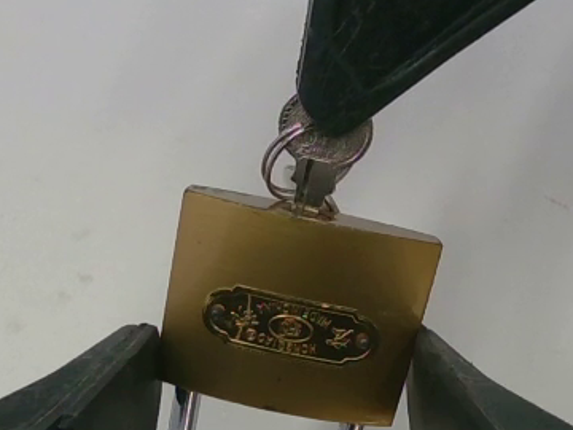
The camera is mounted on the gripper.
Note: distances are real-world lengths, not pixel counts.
Operator: Judging from the image, how far is the spot at column 265, row 214 from the spot at column 532, row 29? Roughly is fine.
Robot: 392mm
Operator: How far off is the spot at column 495, row 239 from whoever took this picture? Roughly is fine.
Robot: 360mm
Operator: Depth to the spot at column 363, row 53, please. Roughly is fine.
Robot: 118mm
Operator: So is the spot at column 101, row 136 further from the camera than 300mm, would you say? (Y/N)
Robot: Y
Operator: For this image, is the spot at column 314, row 131 less than 240mm away from the camera? (Y/N)
Robot: Y
